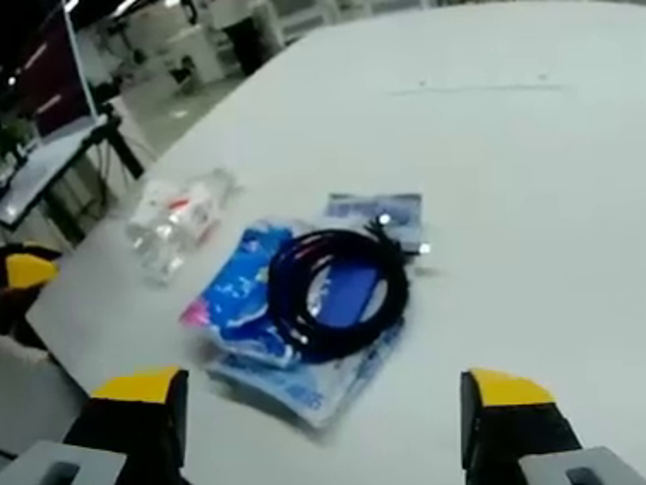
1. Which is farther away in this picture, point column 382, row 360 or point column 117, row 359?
point column 117, row 359
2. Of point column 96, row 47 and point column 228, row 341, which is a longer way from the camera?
point column 96, row 47
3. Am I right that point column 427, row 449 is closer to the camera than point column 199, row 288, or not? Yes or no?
Yes.
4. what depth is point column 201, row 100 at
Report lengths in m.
3.325
